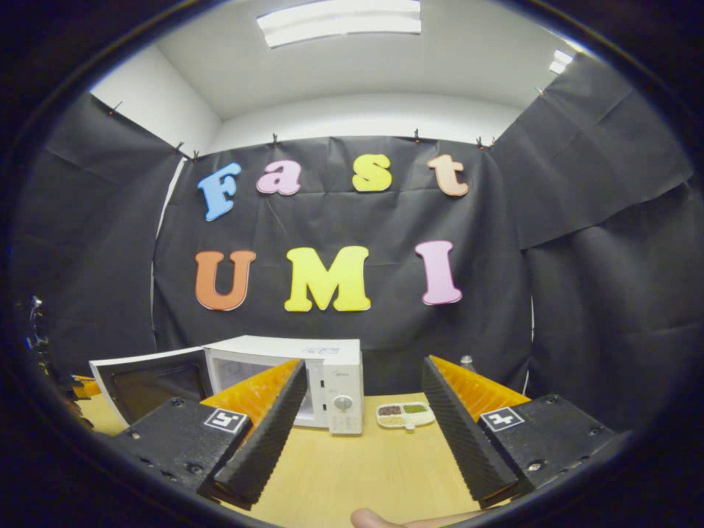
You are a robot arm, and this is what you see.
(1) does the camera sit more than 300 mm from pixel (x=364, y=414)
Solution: yes
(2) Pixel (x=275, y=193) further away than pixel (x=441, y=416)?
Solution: yes
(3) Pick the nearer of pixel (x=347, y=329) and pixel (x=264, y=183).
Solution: pixel (x=347, y=329)
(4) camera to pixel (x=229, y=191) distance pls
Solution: 1036 mm
